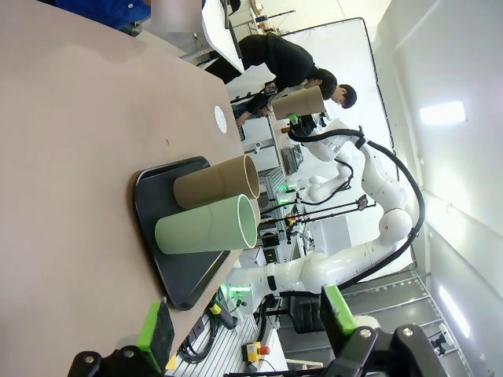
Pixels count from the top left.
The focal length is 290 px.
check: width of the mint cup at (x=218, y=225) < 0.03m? Nope.
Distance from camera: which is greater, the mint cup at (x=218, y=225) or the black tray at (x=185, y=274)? It's the black tray.
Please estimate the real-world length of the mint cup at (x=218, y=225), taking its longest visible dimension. Probably 16.6cm.
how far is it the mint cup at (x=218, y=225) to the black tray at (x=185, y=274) 18.1cm or so.
